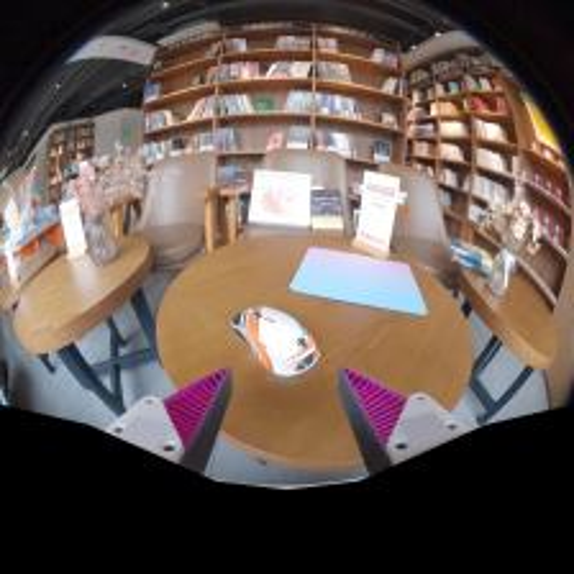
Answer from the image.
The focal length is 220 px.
In this image, the depth of the white sign stand at (380, 201) is roughly 50.0 centimetres.
The real-world width of the small white mouse is close to 6.7 centimetres.
